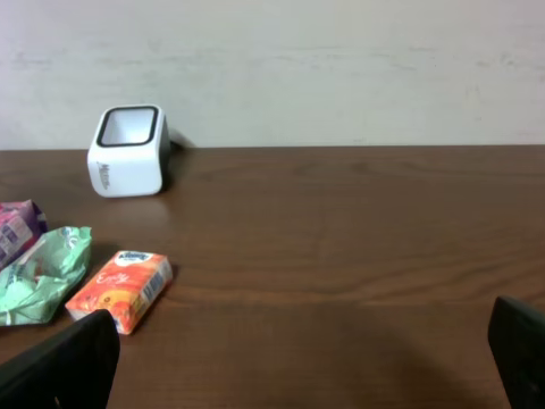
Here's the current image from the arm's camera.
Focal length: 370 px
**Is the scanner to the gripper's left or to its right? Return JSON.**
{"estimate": "left"}

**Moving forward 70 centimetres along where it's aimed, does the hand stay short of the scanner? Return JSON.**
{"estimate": false}

